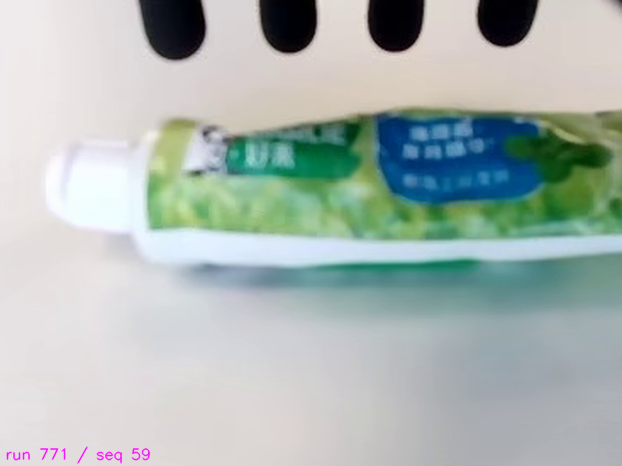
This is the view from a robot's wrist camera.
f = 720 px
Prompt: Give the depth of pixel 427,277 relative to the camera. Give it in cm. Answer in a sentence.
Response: Pixel 427,277 is at a depth of 12.3 centimeters.

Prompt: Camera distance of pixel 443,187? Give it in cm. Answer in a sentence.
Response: The picture puts pixel 443,187 at a depth of 11.1 centimeters.

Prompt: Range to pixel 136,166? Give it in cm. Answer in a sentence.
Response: By my estimate, pixel 136,166 is 12.0 centimeters from the camera.

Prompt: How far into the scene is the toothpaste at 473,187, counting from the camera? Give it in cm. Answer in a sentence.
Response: The depth of the toothpaste at 473,187 is 11.0 centimeters.

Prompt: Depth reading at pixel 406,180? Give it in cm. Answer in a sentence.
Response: The distance between the lens and pixel 406,180 is 11.1 centimeters.

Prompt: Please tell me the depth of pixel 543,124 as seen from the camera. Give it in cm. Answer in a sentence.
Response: Pixel 543,124 has a depth from the camera of 11.5 centimeters.

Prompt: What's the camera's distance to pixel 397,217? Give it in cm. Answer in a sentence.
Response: The distance between the lens and pixel 397,217 is 11.1 centimeters.

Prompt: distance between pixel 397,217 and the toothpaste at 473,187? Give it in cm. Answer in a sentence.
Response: The estimated distance from the toothpaste at 473,187 to pixel 397,217 is 1.3 centimeters.

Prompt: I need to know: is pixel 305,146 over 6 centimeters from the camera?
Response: Yes

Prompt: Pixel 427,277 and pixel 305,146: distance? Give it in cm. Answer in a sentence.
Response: Taking depth into account, pixel 427,277 and pixel 305,146 are 3.1 centimeters apart.

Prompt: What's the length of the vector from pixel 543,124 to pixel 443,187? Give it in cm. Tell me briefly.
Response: Straight-line distance, pixel 543,124 to pixel 443,187: 2.2 centimeters.

